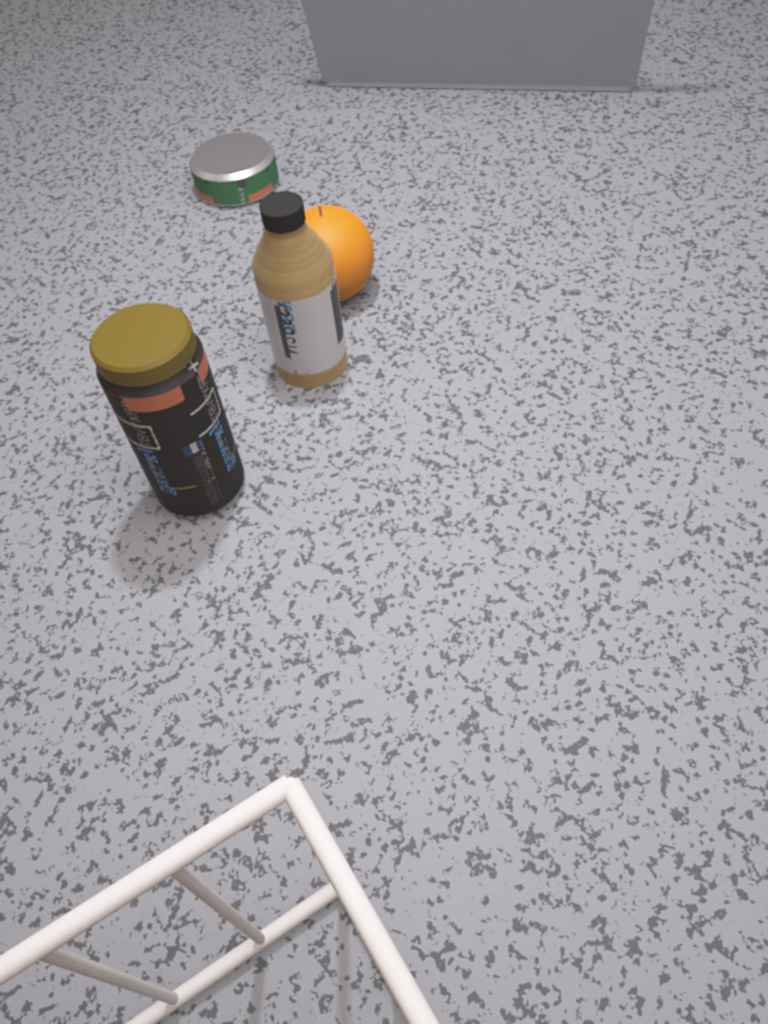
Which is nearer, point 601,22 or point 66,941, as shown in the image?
point 66,941

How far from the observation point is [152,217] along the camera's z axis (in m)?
0.79

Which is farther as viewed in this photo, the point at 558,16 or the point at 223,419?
the point at 558,16

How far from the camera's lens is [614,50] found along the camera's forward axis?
81.9 centimetres

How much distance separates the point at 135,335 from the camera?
0.47m

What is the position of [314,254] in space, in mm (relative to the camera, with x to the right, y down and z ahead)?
(-48, -178, 552)

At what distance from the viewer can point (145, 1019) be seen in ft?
1.24

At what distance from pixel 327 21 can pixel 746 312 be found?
533 millimetres

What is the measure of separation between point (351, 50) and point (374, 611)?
67.1cm

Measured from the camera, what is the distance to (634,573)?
51.2cm

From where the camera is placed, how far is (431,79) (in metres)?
0.89

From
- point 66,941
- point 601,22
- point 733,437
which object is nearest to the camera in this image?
point 66,941

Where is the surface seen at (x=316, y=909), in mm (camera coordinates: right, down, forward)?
(-34, 200, 402)

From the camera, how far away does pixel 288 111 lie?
89.7 centimetres

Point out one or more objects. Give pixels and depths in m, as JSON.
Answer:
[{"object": "laptop", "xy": [480, 43], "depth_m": 0.834}, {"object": "bottle", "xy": [298, 294], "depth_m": 0.560}]

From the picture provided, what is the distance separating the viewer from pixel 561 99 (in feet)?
2.85

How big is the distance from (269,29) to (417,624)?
0.88m

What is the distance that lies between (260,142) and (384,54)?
0.633 ft
